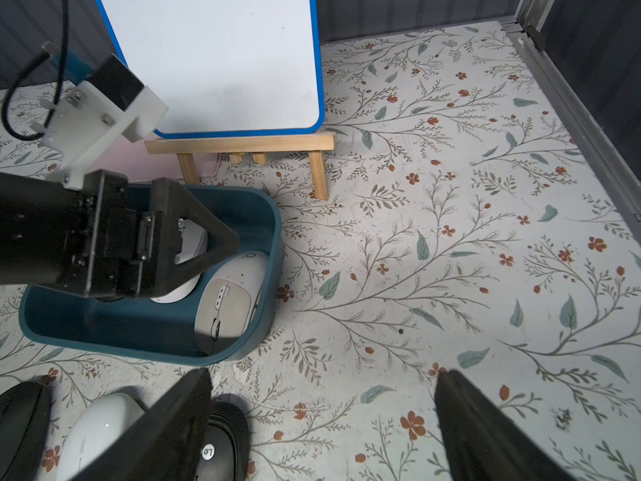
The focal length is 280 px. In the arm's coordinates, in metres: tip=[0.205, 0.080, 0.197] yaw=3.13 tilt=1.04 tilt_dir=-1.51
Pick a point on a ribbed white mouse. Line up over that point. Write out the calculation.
Ribbed white mouse: at (227, 307)
Spot straight below the gripper: (355, 407)
Offset right in the picture ≈ -0.115 m
Offset up in the picture ≈ 0.074 m
Picture right, in the arm's axes = (cos(yaw), sin(yaw)) = (cos(3.13), sin(3.13)) = (-1.000, 0.012)
Picture up, in the arm's axes = (-sin(yaw), cos(yaw)) = (-0.012, -1.000)
Move = offset right * picture right + offset up * picture up = -0.115 * (-1.000, 0.012) + 0.074 * (-0.012, -1.000) = (0.114, -0.075) m
Target = tip + move = (0.205, 0.080) + (0.114, -0.075) = (0.319, 0.005) m
Length of the move = sqrt(0.114^2 + (-0.075)^2) = 0.136 m
Lined up before moving (within 0.02 m)? 0.136 >= 0.02, so no
